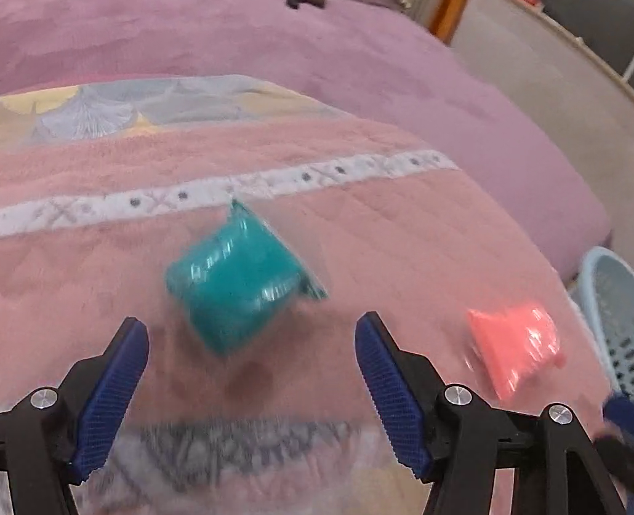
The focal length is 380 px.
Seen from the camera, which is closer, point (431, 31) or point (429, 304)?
point (429, 304)

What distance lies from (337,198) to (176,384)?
125 mm

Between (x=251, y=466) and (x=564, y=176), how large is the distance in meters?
1.232

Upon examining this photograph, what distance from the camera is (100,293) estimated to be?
0.128 meters

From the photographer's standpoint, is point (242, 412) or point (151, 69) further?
point (151, 69)

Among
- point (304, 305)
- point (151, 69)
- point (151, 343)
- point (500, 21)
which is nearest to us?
point (151, 343)

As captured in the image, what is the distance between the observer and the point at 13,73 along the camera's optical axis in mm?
442

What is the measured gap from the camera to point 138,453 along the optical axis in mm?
106

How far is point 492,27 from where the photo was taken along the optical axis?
174.6cm

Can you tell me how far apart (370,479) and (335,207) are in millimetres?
133

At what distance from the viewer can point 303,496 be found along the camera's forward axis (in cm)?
11.9

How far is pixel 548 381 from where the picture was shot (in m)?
0.192

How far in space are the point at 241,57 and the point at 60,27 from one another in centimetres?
42.4

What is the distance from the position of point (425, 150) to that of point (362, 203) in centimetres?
9.0

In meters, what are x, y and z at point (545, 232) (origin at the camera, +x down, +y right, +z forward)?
(-0.043, 0.501, 0.714)

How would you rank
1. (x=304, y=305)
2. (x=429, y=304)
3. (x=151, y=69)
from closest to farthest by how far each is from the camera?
(x=304, y=305) → (x=429, y=304) → (x=151, y=69)

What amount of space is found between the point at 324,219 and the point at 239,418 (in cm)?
10.5

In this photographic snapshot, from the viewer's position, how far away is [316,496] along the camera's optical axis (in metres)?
0.121

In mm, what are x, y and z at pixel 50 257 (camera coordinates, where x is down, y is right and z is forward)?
(2, -106, 125)

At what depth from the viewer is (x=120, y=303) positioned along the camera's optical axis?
0.130 metres

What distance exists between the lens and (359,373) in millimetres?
155

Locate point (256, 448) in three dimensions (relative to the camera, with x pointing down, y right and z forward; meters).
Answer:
(0.069, -0.019, 0.123)

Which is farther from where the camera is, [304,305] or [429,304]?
[429,304]
